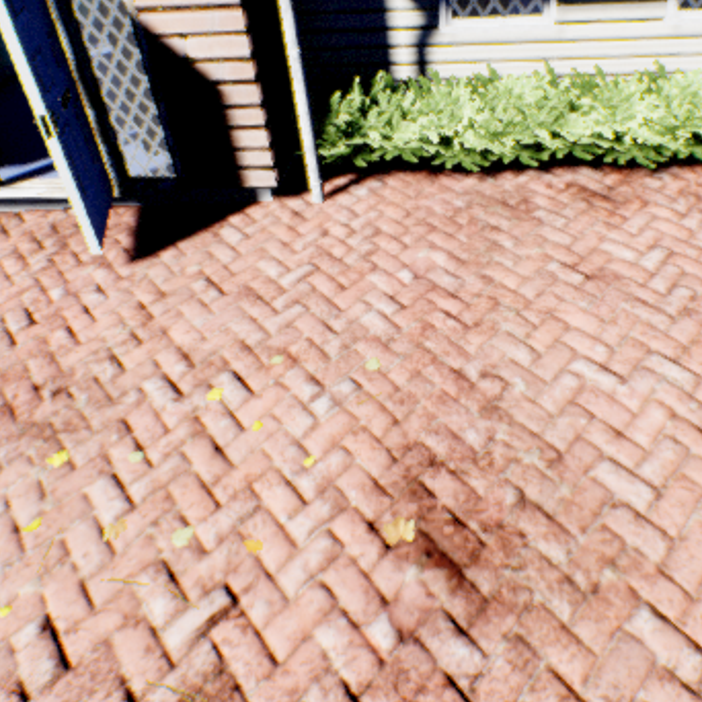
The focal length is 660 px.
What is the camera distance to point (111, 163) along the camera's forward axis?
5785 mm

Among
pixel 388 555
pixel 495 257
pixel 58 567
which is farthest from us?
pixel 495 257

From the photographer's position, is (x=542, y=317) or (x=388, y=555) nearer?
(x=388, y=555)

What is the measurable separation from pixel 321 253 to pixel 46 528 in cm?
255

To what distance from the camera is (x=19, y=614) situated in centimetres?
340

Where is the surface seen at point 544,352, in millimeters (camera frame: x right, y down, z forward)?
(1221, -10, 4059)

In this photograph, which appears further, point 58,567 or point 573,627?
point 58,567

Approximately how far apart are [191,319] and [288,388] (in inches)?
42.6

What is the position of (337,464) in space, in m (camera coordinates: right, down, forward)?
(-0.05, 0.57, 3.70)

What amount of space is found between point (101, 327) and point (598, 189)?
407 centimetres

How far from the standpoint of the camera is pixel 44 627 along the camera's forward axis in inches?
132

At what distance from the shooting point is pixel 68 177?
4.76 meters

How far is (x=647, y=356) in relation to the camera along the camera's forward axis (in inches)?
154

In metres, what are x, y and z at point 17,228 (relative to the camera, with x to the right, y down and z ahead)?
(-2.97, -1.15, 6.17)

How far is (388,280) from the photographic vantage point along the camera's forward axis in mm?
4818

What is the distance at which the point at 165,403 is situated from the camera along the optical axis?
4242mm

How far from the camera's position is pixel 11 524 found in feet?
12.4

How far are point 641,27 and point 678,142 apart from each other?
1105 mm

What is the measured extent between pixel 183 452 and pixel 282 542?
0.86 m

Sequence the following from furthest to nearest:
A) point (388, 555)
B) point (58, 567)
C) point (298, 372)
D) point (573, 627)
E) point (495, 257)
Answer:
point (495, 257) → point (298, 372) → point (58, 567) → point (388, 555) → point (573, 627)

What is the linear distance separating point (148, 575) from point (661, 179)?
15.7 feet

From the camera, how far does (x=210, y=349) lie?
14.9ft

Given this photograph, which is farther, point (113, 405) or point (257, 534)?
point (113, 405)
